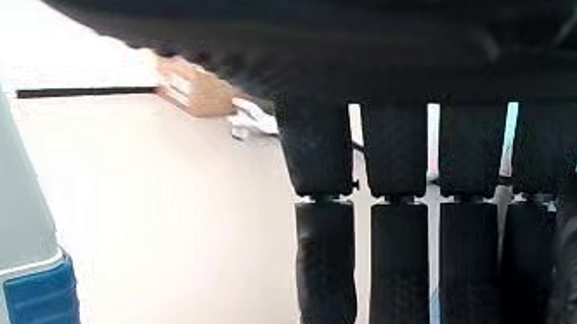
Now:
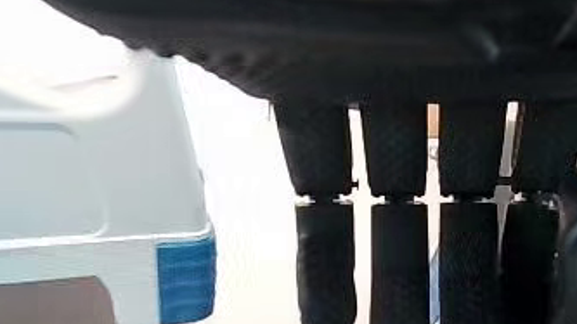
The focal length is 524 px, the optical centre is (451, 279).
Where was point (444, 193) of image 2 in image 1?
moved
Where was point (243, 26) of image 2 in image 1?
on the gripper
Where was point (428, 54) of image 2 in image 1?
on the gripper
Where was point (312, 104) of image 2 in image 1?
on the gripper
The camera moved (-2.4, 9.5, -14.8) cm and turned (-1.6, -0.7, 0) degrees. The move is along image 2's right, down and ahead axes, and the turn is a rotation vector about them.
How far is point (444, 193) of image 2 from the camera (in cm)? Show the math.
Same point in image 1: it moved, so can't triangulate
Depth by eye ≈ 11.6 cm
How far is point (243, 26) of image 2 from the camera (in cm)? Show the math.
Same point in image 1: it moves with the camera, so can't triangulate
Depth by eye ≈ 6.0 cm
